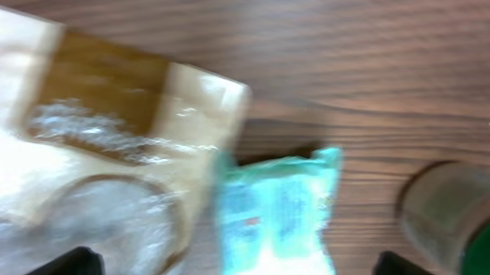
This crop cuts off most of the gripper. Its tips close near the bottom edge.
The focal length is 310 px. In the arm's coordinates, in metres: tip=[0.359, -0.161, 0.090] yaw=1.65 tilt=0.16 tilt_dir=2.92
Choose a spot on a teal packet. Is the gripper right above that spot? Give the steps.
Teal packet: pixel (276, 225)
Where the gripper would land: (227, 172)
Offset right in the image ~ 0.028 m
Offset up in the image ~ -0.030 m
Image right, in the arm's axes = (cos(yaw), sin(yaw)) = (cos(1.65), sin(1.65)) = (-0.079, 0.997)
Image up, in the arm's axes = (-sin(yaw), cos(yaw)) = (-0.997, -0.079)
Move = offset right * image right + offset up * image up = 0.028 * (-0.079, 0.997) + (-0.030) * (-0.997, -0.079) = (0.028, 0.030) m
New position = tip + move = (0.359, -0.161) + (0.028, 0.030) = (0.387, -0.131) m
Length of the move = sqrt(0.028**2 + 0.030**2) = 0.041 m
Lined up (within 0.02 m)? 0.041 >= 0.02, so no
